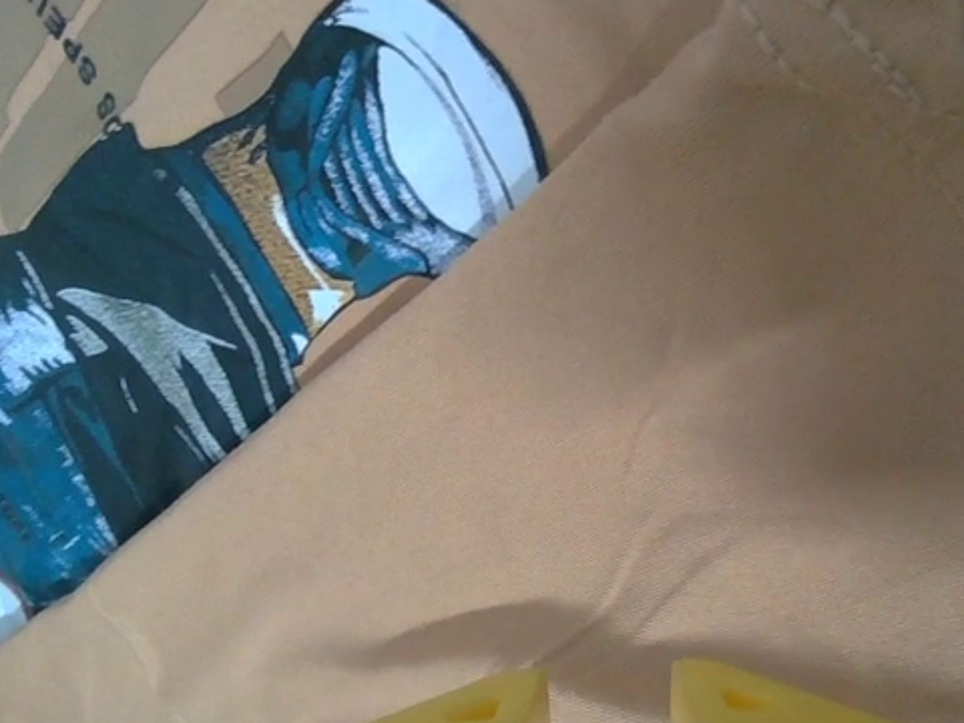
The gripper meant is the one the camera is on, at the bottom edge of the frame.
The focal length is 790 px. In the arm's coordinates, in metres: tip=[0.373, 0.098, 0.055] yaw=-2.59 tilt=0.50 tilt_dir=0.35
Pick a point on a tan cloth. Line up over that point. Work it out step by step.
Tan cloth: pixel (832, 388)
Spot straight below the gripper: (712, 565)
Offset right in the picture ≈ 0.016 m
Offset up in the picture ≈ 0.031 m
Picture right, in the arm's axes = (cos(yaw), sin(yaw)) = (cos(-2.59), sin(-2.59)) = (-0.852, -0.524)
Picture up, in the arm's axes = (-sin(yaw), cos(yaw)) = (0.524, -0.852)
Move = offset right × picture right + offset up × picture up = 0.016 × (-0.852, -0.524) + 0.031 × (0.524, -0.852) = (0.003, -0.035) m
Goal = tip + move = (0.373, 0.098) + (0.003, -0.035) = (0.376, 0.063) m
Length of the move = √(0.003² + (-0.035)²) = 0.035 m
Lined up before the move (within 0.02 m)? 0.035 ≥ 0.02, so no
